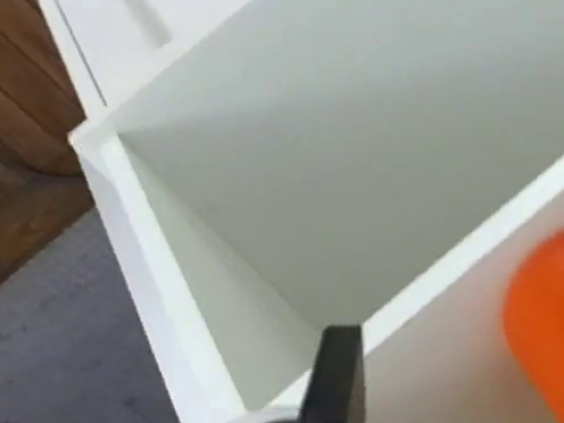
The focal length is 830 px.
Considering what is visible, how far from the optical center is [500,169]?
1.819 feet

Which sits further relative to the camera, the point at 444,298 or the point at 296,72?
the point at 296,72

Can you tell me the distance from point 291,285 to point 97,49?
0.687 feet

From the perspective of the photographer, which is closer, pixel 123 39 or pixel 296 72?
pixel 296 72

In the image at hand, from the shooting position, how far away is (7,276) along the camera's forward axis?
4.852 ft

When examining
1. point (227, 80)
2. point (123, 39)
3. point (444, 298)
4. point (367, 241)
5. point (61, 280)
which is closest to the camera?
point (444, 298)

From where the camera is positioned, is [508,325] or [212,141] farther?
[212,141]

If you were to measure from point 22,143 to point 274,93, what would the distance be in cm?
97.6

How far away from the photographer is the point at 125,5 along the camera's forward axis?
0.65 metres

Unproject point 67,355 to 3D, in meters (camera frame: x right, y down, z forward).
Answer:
(-0.370, 0.257, 1.555)

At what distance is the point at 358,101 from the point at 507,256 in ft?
0.84

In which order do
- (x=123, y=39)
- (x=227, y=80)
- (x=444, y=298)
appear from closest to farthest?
(x=444, y=298)
(x=227, y=80)
(x=123, y=39)

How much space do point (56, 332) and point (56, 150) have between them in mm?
332

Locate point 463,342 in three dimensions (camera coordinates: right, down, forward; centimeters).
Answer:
(6.1, 4.5, 27.5)

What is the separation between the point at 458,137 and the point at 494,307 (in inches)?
10.93

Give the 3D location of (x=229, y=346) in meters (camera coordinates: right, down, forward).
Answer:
(-0.020, 0.053, 0.331)

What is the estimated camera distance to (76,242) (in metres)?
1.47

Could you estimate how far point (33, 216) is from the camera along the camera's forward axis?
1436 millimetres

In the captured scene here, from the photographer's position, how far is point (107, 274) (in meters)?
1.51

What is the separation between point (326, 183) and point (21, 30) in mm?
920

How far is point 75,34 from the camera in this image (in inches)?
25.49

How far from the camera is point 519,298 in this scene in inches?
10.38

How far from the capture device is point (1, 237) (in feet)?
4.72
